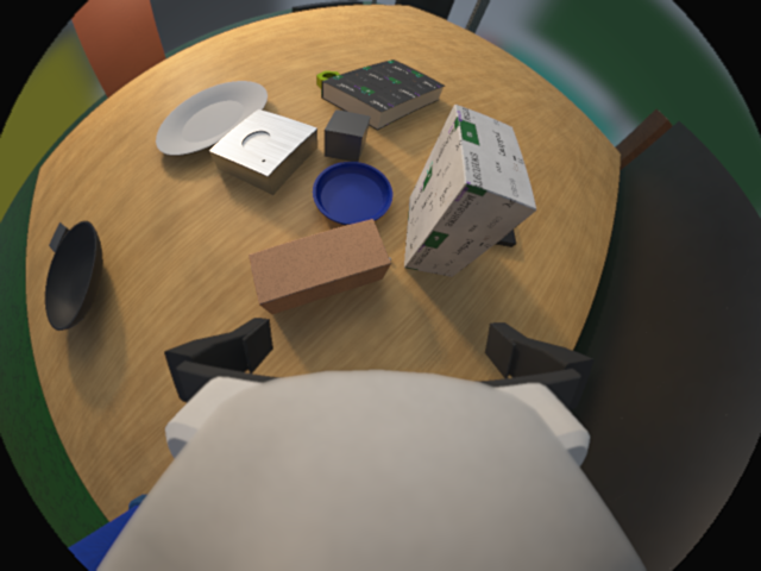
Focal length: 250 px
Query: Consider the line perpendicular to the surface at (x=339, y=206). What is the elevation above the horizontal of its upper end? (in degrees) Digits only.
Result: 90
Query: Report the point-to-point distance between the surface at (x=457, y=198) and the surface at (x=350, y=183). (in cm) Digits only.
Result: 16.5
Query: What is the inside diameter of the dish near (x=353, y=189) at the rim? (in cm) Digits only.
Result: 8.0
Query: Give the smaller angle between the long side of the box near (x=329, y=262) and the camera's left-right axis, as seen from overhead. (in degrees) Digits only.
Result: 21
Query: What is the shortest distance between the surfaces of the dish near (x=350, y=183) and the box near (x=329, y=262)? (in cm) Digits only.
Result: 1.2
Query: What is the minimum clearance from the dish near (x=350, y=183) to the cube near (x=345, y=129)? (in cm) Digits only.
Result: 1.3
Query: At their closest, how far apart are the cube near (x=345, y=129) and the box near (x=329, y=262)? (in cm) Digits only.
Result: 10.9
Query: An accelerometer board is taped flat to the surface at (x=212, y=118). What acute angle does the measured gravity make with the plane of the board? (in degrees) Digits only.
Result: 90
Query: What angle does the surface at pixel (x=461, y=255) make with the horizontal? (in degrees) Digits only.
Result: 90
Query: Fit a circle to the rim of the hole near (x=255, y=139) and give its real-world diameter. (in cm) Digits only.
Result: 3.5
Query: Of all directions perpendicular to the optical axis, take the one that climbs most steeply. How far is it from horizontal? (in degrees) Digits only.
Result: 20
